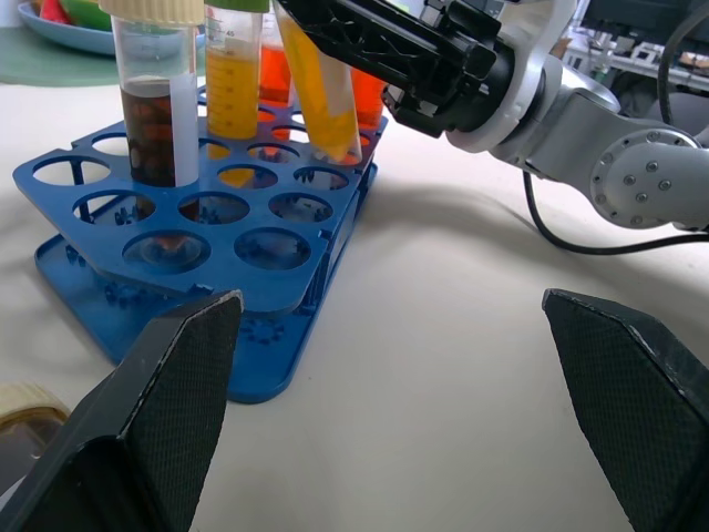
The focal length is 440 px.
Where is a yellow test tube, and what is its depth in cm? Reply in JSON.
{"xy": [321, 78], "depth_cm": 21.3}
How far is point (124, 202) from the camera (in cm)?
19.7
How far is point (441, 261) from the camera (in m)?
0.262
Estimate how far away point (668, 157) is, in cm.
22.5
